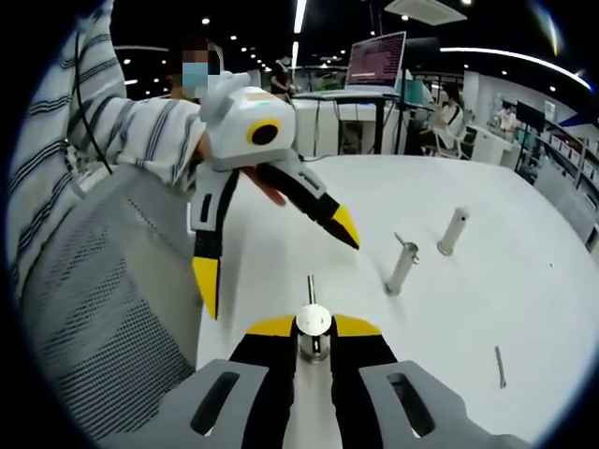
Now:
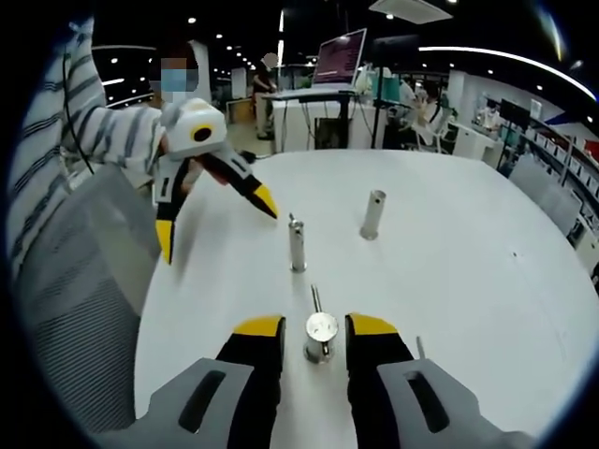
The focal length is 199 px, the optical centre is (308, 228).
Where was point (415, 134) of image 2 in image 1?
[434, 137]
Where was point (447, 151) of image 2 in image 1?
[466, 154]
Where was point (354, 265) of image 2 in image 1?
[440, 283]
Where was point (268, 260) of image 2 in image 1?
[357, 282]
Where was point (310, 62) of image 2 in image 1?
[324, 63]
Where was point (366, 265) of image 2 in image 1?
[449, 282]
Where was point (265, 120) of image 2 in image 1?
hidden
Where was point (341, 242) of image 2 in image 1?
[423, 259]
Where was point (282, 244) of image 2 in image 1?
[366, 263]
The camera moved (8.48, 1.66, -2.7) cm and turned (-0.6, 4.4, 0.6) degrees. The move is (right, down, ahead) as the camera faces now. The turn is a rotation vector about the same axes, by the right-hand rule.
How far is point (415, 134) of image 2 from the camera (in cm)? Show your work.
Same point in image 1: (434, 137)
Lens distortion: too large to triangulate
Estimated depth ≈ 179.5 cm
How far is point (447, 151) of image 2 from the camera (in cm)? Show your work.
Same point in image 1: (466, 154)
Lens distortion: too large to triangulate
Estimated depth ≈ 265.2 cm
